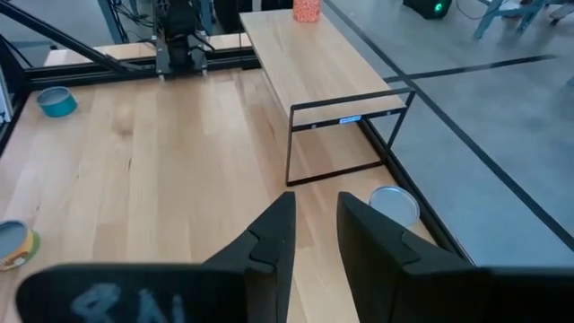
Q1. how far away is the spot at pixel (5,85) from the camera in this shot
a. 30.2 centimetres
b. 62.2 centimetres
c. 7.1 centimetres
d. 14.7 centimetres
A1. b

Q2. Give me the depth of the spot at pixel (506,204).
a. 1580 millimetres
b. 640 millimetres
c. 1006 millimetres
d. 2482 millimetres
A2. a

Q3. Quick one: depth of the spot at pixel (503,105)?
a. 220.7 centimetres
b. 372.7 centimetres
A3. a

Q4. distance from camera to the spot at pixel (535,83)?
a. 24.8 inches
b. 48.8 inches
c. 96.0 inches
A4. c

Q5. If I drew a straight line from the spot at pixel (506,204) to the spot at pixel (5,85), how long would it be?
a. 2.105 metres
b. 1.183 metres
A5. a

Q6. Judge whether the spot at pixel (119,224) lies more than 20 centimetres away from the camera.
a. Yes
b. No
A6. a

